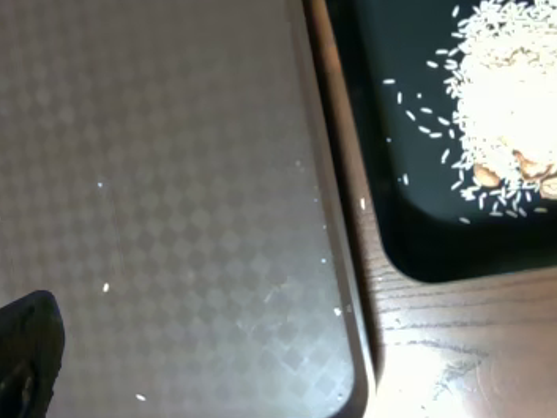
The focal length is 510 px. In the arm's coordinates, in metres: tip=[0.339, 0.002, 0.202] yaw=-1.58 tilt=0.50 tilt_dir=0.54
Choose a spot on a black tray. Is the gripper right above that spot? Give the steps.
Black tray: at (407, 209)
Spot straight below the gripper: (407, 210)
Gap right in the picture ≈ 0.000 m
Gap up in the picture ≈ 0.001 m
Picture right, in the arm's axes = (cos(yaw), sin(yaw)) = (cos(-1.58), sin(-1.58)) = (-0.009, -1.000)
Picture up, in the arm's axes = (-sin(yaw), cos(yaw)) = (1.000, -0.009)
Move = gap right × picture right + gap up × picture up = 0.000 × (-0.009, -1.000) + 0.001 × (1.000, -0.009) = (0.001, 0.000) m
Target = tip + move = (0.339, 0.002) + (0.001, 0.000) = (0.340, 0.002) m
Distance to move = √(0.001² + 0.000²) = 0.001 m
Lined up (within 0.02 m)? 0.001 < 0.02, so yes
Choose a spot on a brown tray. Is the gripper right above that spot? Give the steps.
Brown tray: at (125, 108)
Spot straight below the gripper: (407, 210)
Gap right in the picture ≈ -0.189 m
Gap up in the picture ≈ 0.062 m
Picture right, in the arm's axes = (cos(yaw), sin(yaw)) = (cos(-1.58), sin(-1.58)) = (-0.009, -1.000)
Picture up, in the arm's axes = (-sin(yaw), cos(yaw)) = (1.000, -0.009)
Move = gap right × picture right + gap up × picture up = -0.189 × (-0.009, -1.000) + 0.062 × (1.000, -0.009) = (0.064, 0.188) m
Target = tip + move = (0.339, 0.002) + (0.064, 0.188) = (0.403, 0.190) m
Distance to move = √(0.064² + 0.188²) = 0.199 m
Lined up (within 0.02 m)? 0.199 ≥ 0.02, so no
